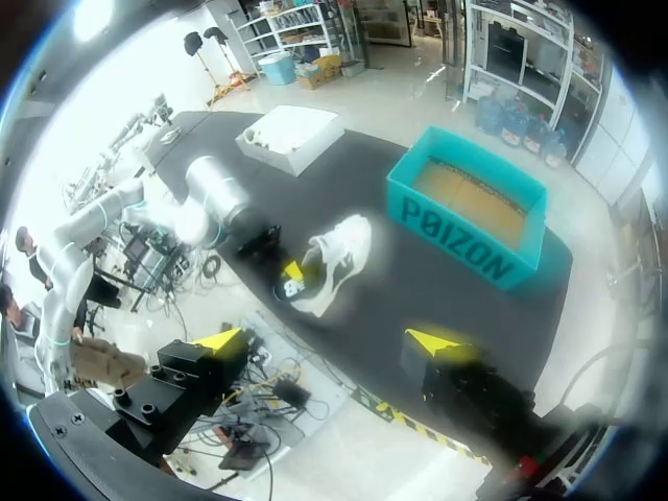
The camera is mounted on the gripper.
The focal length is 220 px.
Q1. Which one is closer to the lens, the point at <363, 129> or the point at <491, 295>, in this image?
A1. The point at <491, 295>

Q2. Which one is closer to the lens, the point at <295, 385> or the point at <350, 101>, in this image?
A2. The point at <295, 385>

Q3. Which one is closer to the lens, the point at <242, 206> or the point at <370, 99>, in this image?
A3. The point at <242, 206>

Q4. What is the distance between the camera and the point at <378, 95>? Don't use digits.
A4. Two hundred nineteen centimetres

Q5. What's the as-the-crow-flies distance from the point at <295, 385> to the point at <370, 99>? Don't use digits.
A5. Two hundred ninety-one centimetres

